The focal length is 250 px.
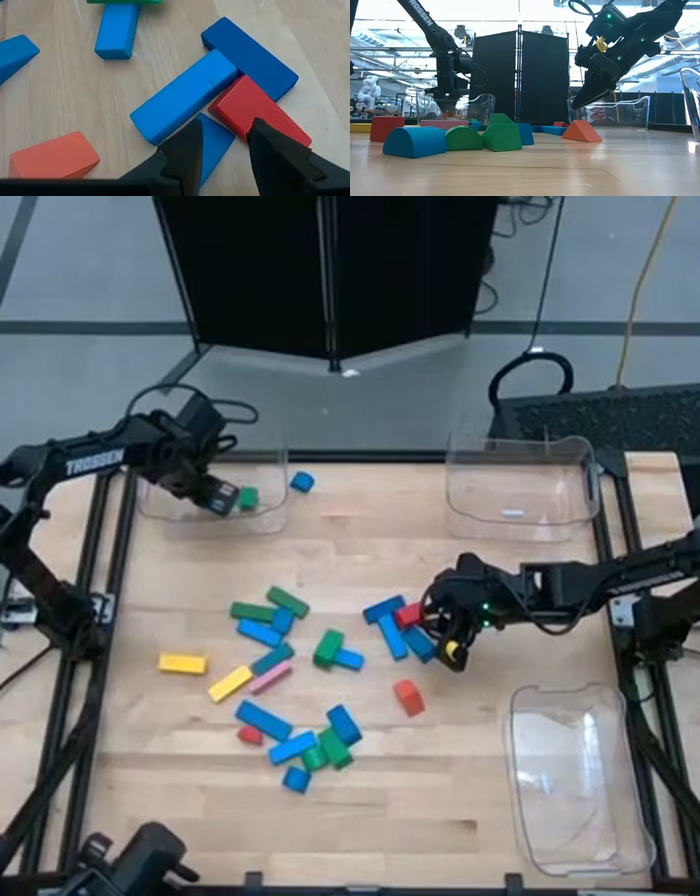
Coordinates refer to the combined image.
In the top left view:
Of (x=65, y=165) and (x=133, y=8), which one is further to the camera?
(x=133, y=8)

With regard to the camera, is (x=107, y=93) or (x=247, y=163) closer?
(x=247, y=163)

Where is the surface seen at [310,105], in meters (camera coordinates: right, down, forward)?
(0.090, 0.005, 0.157)

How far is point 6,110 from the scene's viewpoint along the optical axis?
0.210m

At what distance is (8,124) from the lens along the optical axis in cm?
20.4

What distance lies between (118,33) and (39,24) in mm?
92

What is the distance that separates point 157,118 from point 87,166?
0.055 meters

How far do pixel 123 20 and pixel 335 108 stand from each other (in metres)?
0.167

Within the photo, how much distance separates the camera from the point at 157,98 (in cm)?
16.9

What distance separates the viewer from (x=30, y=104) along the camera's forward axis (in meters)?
0.207

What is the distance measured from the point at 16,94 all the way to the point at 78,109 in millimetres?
58

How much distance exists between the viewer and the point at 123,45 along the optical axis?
0.628ft

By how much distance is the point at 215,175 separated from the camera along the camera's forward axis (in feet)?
0.510

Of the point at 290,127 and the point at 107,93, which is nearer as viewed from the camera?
the point at 290,127

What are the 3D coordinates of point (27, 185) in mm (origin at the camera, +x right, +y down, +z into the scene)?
(-20, 12, 38)

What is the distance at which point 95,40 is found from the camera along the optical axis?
0.714 feet

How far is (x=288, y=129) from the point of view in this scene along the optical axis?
5.75 inches
